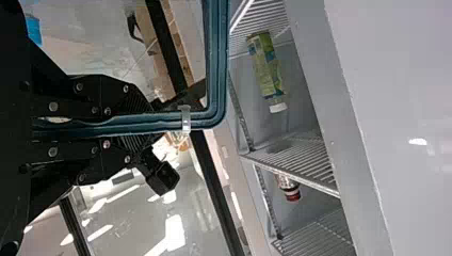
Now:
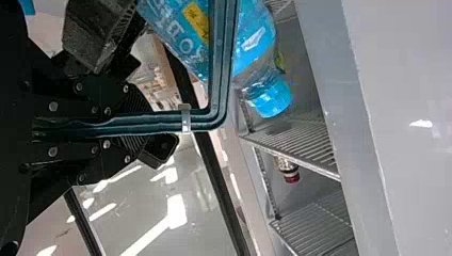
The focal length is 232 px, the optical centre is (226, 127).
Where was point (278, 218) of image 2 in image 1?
[280, 237]
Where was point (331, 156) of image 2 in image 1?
[330, 173]
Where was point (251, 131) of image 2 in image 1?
[251, 150]
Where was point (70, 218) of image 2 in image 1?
[67, 238]
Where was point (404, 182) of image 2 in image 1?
[399, 197]
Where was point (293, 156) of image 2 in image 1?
[294, 174]
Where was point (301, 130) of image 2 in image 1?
[301, 148]
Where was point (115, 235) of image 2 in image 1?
out of view
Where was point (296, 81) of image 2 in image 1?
[295, 101]
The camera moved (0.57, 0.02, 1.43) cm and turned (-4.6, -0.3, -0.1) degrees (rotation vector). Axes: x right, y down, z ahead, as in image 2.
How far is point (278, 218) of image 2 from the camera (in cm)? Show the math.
Same point in image 1: (280, 237)
Lens distortion: small
Corrected for the turn = (280, 237) rotated by (4.6, 0.3, 0.1) degrees = (279, 215)
Parallax in y = 215 − 218 = -3 px, too small to triangulate
Estimated depth ≈ 69.2 cm
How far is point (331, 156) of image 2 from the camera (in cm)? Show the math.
Same point in image 1: (330, 173)
Lens distortion: small
Corrected for the turn = (330, 173) rotated by (4.6, 0.3, 0.1) degrees = (330, 154)
Parallax in y = 154 − 156 = -2 px, too small to triangulate
Estimated depth ≈ 32.2 cm
